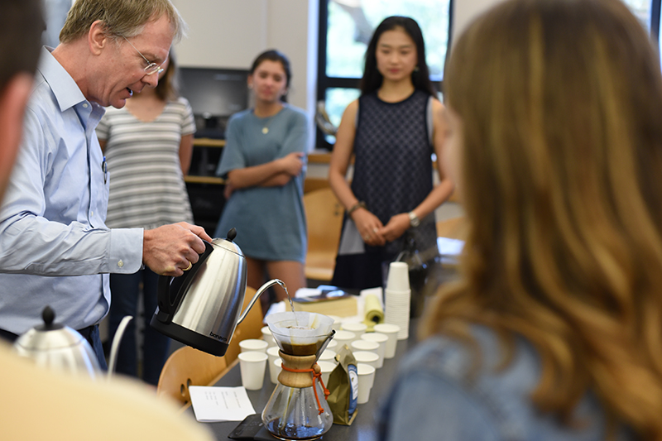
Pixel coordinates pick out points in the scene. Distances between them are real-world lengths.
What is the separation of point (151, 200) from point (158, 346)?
0.65m

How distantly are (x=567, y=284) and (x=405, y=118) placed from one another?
1948 mm

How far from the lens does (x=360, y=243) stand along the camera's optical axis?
2.46 metres

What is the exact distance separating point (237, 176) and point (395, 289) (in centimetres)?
126

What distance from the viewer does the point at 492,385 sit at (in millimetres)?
537

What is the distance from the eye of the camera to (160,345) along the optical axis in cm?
265

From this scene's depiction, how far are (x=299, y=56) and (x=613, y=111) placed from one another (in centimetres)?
401

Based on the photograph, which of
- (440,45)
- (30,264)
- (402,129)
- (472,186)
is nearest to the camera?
(472,186)

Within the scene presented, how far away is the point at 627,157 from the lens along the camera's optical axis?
1.89 ft

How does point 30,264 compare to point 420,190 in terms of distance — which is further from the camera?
point 420,190

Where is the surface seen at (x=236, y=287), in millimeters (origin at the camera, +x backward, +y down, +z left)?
(-1291, 146, 207)

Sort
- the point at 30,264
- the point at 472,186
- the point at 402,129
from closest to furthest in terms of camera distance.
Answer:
the point at 472,186
the point at 30,264
the point at 402,129

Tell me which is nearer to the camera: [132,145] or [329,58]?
[132,145]

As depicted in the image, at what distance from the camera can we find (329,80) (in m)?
4.72

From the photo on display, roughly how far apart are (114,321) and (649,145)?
243 centimetres

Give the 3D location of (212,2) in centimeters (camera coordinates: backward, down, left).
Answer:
(-431, -159, 87)

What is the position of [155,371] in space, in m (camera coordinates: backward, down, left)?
(-2.66, 0.68, 0.79)

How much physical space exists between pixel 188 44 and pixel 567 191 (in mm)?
4194

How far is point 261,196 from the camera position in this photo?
2.85 m

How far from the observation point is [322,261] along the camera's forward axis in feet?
12.4

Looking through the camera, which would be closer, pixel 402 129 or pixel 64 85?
pixel 64 85

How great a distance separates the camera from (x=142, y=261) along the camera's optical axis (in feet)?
4.52

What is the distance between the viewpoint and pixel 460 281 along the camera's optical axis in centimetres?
65
